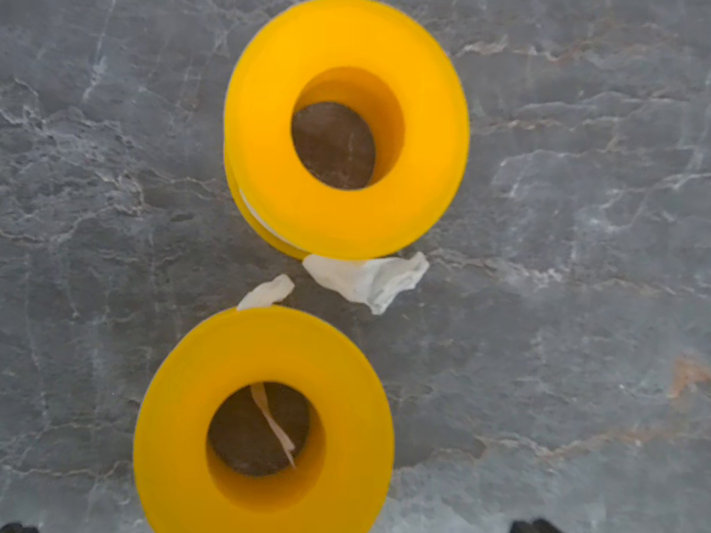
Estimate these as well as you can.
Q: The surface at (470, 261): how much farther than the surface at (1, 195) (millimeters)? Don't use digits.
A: Thirty-four millimetres
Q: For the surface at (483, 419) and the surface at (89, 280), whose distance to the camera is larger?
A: The surface at (483, 419)
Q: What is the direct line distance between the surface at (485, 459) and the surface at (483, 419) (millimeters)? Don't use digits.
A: Eleven millimetres
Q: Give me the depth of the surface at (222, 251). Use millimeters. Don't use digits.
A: One hundred thirty-two millimetres
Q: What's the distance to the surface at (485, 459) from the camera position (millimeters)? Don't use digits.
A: One hundred fifty-one millimetres
